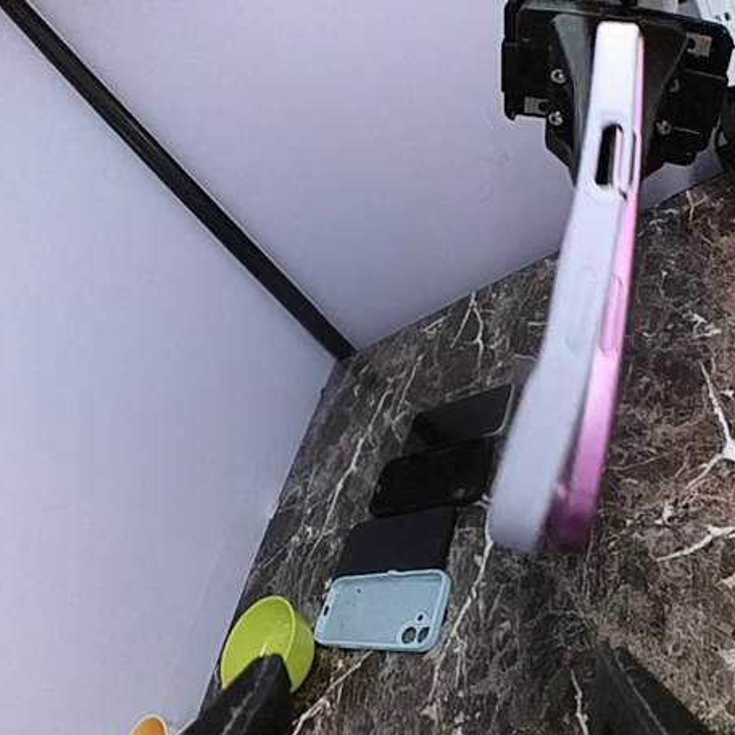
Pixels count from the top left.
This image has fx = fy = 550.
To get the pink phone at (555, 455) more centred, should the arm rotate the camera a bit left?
No
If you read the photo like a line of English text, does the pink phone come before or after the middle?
After
